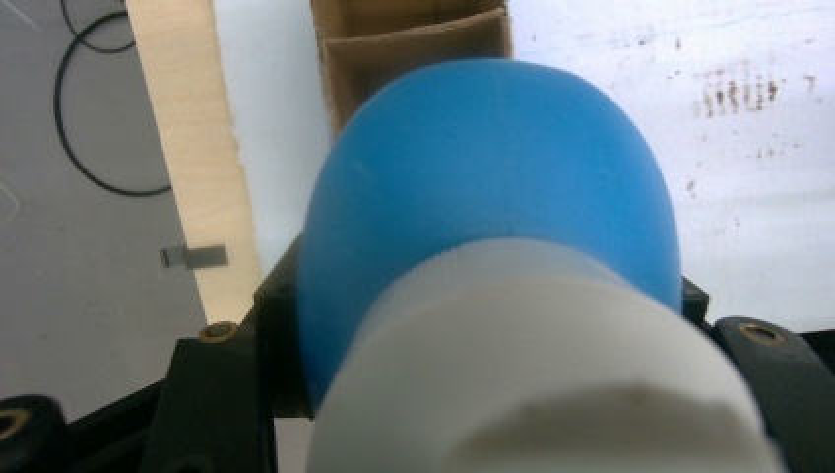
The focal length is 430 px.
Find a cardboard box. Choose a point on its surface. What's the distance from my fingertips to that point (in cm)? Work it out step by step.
Where the fingertips would meet: at (456, 261), depth ≈ 11.2 cm
Cardboard box: at (385, 36), depth ≈ 21.5 cm
Ahead = object depth - fingertip depth = 21.5 - 11.2 = 10.3 cm
Right of the fingertips ≈ -2.6 cm
Down from the fingertips ≈ -10.7 cm
Distance = √(ahead² + right² + down²) = √(10.3² + (-2.6)² + (-10.7)²) = 15.1 cm
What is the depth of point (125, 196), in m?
0.954
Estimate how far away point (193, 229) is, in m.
0.411
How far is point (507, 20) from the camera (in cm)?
21.4
